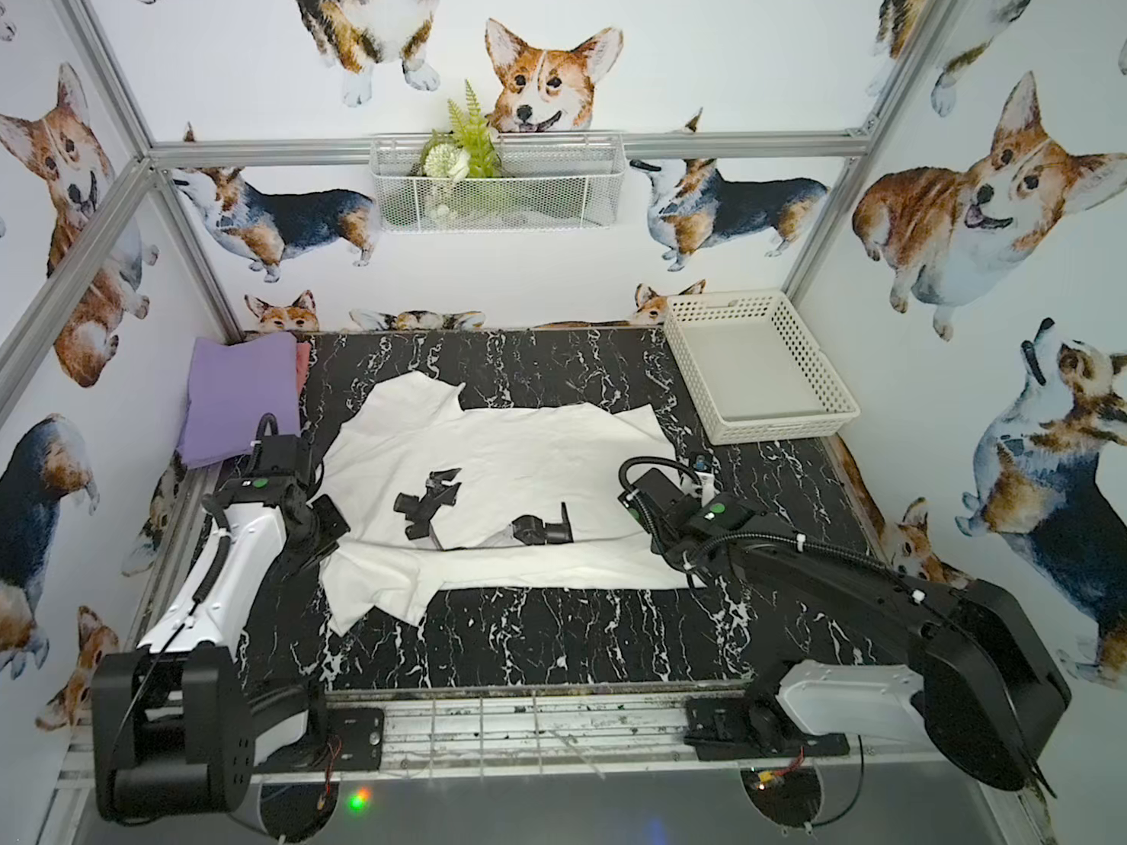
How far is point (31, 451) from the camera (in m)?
0.69
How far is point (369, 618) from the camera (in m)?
0.86
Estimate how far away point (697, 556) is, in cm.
60.3
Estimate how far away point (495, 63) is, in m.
0.87
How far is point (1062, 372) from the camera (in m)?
0.67
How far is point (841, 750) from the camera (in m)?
0.74
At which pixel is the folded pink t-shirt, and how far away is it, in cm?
(303, 350), 118.2 cm
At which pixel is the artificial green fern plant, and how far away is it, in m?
(459, 171), 0.827 m
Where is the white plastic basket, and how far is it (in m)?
(734, 345), 1.228 m
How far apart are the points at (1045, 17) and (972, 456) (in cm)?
56.1
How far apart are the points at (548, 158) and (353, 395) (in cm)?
57.5
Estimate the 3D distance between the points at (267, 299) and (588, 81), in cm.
75.8
